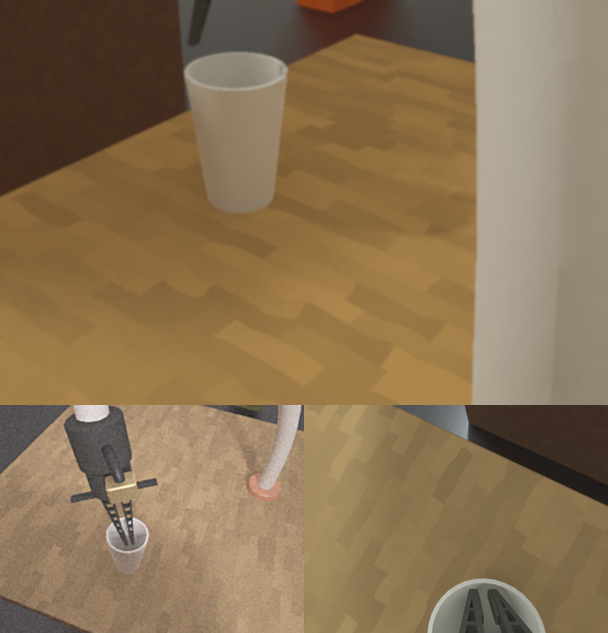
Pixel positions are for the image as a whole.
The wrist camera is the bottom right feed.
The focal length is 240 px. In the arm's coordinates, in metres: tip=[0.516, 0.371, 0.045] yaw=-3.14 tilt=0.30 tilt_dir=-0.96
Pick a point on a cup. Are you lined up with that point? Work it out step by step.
Cup: pixel (456, 602)
Spot straight below the gripper: (486, 582)
Error right in the image ≈ -0.028 m
Error up in the image ≈ -0.020 m
Image right, in the arm's axes = (cos(yaw), sin(yaw)) = (cos(-3.14), sin(-3.14)) = (-1.000, -0.002)
Image up, in the arm's axes = (-sin(yaw), cos(yaw)) = (0.002, -1.000)
Move = error right × image right + error up × image up = -0.028 × (-1.000, -0.002) + (-0.020) × (0.002, -1.000) = (0.028, 0.020) m
Goal = tip + move = (0.516, 0.371) + (0.028, 0.020) = (0.544, 0.391) m
Length of the move = √(0.028² + 0.020²) = 0.034 m
Lined up (within 0.02 m)? 0.034 ≥ 0.02, so no
